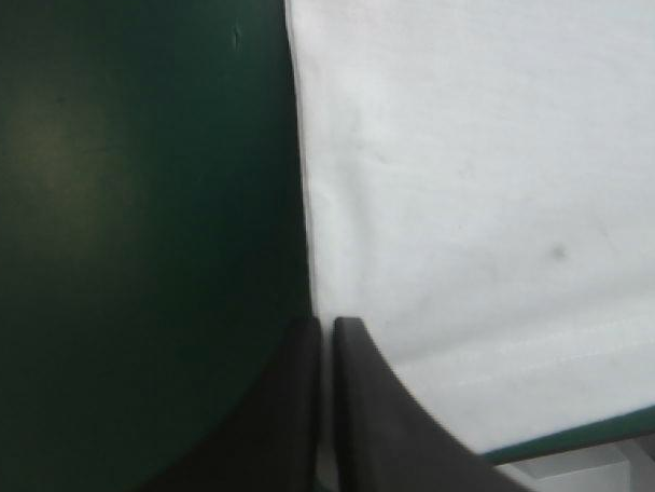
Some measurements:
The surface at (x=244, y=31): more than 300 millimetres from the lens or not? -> no
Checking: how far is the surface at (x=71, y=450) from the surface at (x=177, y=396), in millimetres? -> 45 millimetres
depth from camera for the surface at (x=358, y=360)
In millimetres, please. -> 96 millimetres
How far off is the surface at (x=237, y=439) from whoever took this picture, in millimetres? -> 73 millimetres
